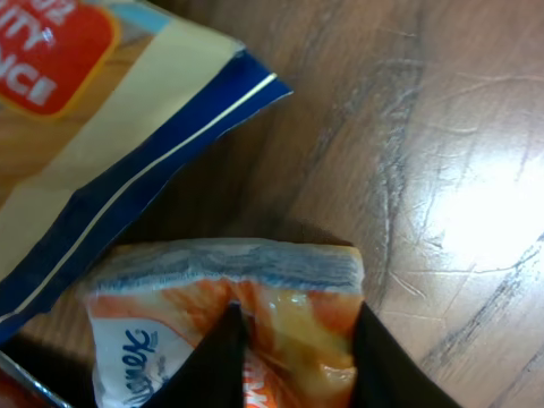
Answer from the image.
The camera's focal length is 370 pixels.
Prompt: Say whether I should move up or down, in my camera's view, to point at the orange packet at (296, 282).
Response: Up.

Prompt: To get my fingers lined up with the orange packet at (296, 282), which way and how far do I move sideways?
Response: Right by 0.1 cm.

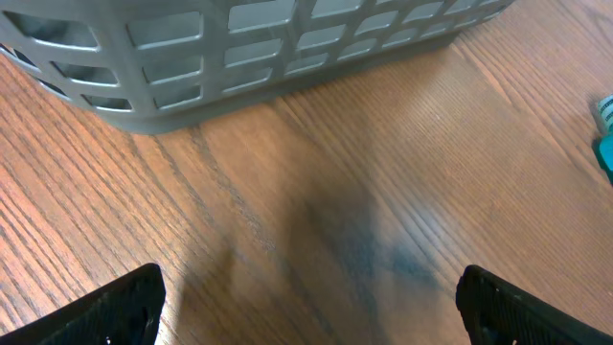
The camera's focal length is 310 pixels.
Prompt: Say whether I should move up or down, in my camera's view, to point at the grey basket at (286, 48).
Response: Up.

Prompt: To get my fingers lined up with the grey basket at (286, 48), which way and how far do I move sideways?
Response: Left by 1.0 cm.

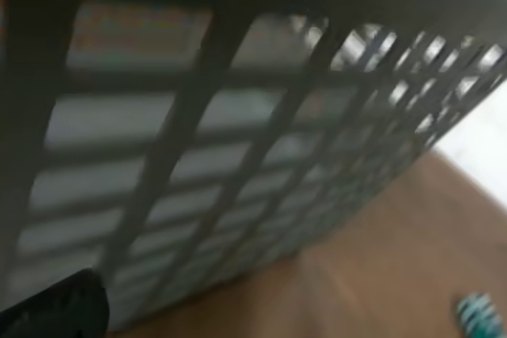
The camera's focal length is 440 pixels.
Prompt: Say whether I should move up or down, in my camera's view, to point at the basket at (216, 101).
Response: Up.

Prompt: To get my fingers lined up with the basket at (216, 101), which way and how far do I move sideways?
Response: Left by 2.5 cm.

